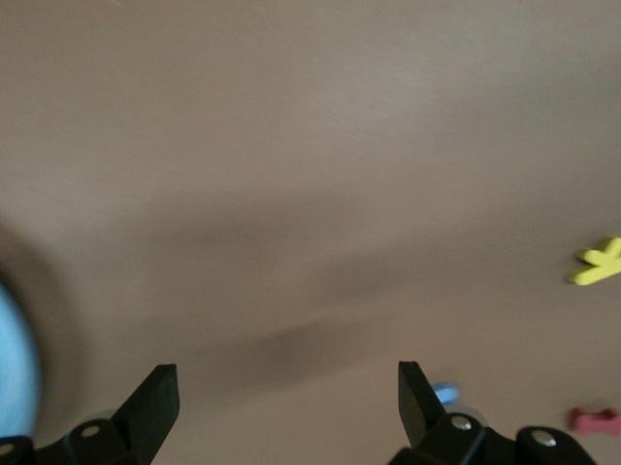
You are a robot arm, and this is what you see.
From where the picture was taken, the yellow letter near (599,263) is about 9 in away.
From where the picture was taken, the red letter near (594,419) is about 10 in away.
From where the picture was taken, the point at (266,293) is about 9 in away.
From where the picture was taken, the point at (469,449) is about 4 in away.
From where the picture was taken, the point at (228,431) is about 10 in away.
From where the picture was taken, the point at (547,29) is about 8 in away.
